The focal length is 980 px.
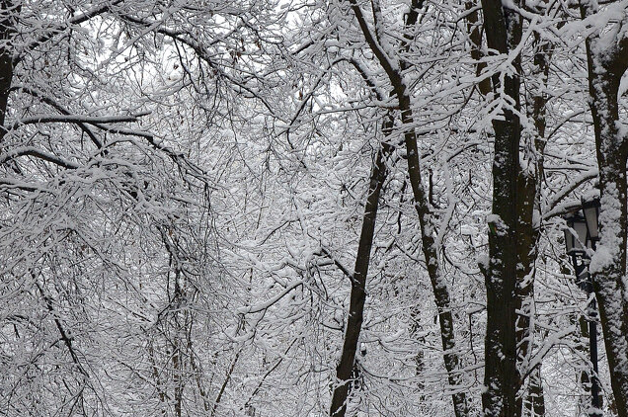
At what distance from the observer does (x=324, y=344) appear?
52.7 feet

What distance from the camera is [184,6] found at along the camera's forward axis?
1015 cm

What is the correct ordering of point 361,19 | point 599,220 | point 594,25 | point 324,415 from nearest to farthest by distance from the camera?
point 594,25 → point 599,220 → point 361,19 → point 324,415

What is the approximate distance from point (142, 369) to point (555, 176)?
7.11 metres

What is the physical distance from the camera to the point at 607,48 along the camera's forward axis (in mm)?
7902

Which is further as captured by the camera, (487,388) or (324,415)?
(324,415)

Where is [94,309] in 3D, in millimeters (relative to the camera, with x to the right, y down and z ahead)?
(-2997, 1383, 13141)

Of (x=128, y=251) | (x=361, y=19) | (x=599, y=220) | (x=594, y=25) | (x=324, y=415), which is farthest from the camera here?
(x=324, y=415)

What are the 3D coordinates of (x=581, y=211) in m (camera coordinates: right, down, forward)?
(2.66, 0.04, 10.16)

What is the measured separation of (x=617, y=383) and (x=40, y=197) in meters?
5.80

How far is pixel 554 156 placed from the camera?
1151cm

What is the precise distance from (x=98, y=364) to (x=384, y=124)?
4.85m

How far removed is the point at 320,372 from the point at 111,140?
5.73 metres

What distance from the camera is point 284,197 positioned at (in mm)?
21638

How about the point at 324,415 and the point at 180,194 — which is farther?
the point at 324,415

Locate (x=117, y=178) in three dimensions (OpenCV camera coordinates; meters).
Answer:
(-1.99, -0.31, 9.84)

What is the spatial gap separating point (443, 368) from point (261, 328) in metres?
7.55

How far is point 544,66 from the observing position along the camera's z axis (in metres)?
9.48

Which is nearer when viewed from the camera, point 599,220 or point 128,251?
point 599,220

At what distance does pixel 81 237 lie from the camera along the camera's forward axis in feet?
33.9

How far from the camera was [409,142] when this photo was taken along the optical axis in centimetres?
1054

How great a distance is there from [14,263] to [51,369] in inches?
101

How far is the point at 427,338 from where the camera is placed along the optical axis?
2024 centimetres
